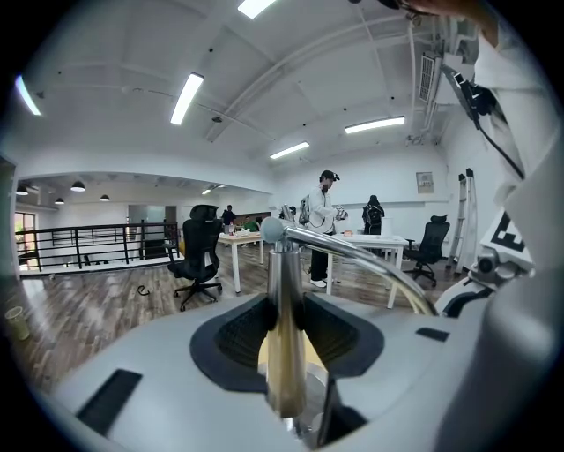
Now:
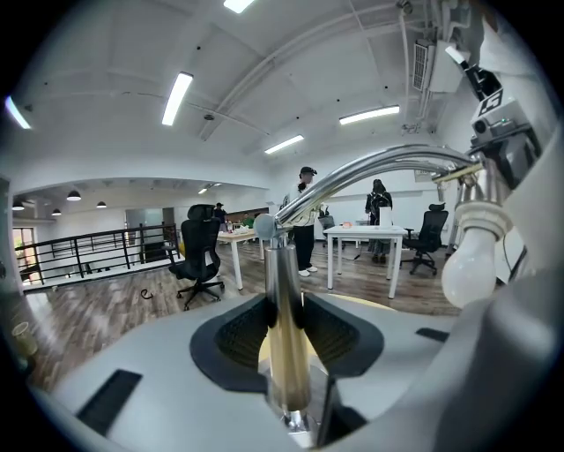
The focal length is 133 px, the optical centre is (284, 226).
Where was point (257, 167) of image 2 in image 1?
[262, 171]
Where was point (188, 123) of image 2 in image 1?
[196, 123]
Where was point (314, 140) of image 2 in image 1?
[319, 148]
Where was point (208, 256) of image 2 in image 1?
[208, 257]
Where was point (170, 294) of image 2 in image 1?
[167, 292]
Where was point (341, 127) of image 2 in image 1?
[346, 136]
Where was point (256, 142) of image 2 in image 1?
[261, 147]
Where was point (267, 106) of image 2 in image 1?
[275, 112]
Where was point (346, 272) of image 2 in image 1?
[345, 280]
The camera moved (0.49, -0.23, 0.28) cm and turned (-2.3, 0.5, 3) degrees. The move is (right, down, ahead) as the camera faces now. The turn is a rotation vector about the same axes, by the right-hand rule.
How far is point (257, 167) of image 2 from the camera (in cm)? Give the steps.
Match in image 1: (262, 171)
Lens distortion: small
With the camera's turn undone = (262, 171) rotated by (2.3, -0.5, -3) degrees = (257, 166)
Disparity in y = 166 − 167 = -1 px, too small to triangulate
Estimated depth ≈ 480.4 cm
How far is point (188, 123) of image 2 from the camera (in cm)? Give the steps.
Match in image 1: (196, 123)
Lens distortion: too large to triangulate
Estimated depth ≈ 239.1 cm
